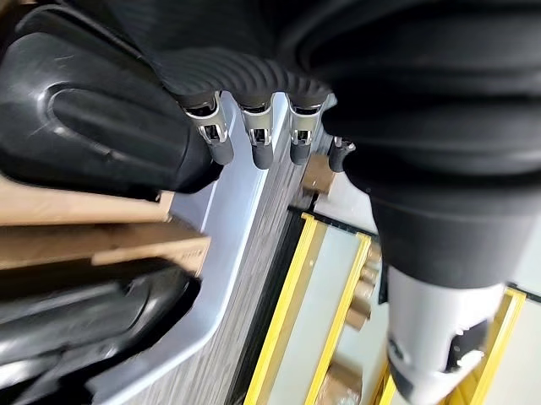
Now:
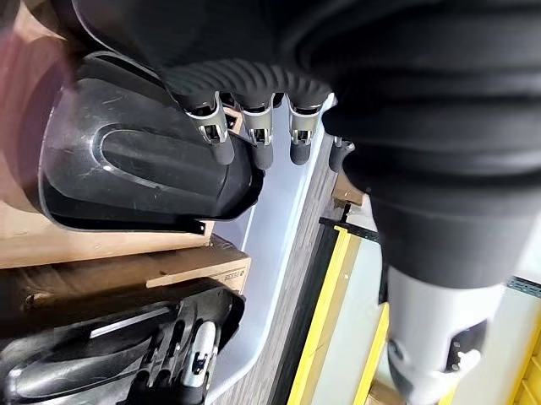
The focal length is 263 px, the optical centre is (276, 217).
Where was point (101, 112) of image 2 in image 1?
[52, 69]
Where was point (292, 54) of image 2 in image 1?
on the gripper
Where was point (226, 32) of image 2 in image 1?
on the gripper
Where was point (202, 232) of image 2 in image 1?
[159, 203]
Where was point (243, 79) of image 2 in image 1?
on the gripper
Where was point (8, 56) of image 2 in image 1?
out of view
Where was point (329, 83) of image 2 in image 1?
on the gripper
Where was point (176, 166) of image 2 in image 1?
[132, 134]
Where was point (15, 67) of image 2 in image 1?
out of view
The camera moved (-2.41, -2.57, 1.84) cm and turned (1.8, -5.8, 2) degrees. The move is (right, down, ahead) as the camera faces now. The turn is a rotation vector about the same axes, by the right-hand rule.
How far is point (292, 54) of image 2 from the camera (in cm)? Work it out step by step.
Same point in image 1: it moves with the camera, so can't triangulate
Estimated depth ≈ 6.4 cm
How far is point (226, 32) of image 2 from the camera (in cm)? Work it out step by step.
Same point in image 1: it moves with the camera, so can't triangulate
Estimated depth ≈ 6.7 cm
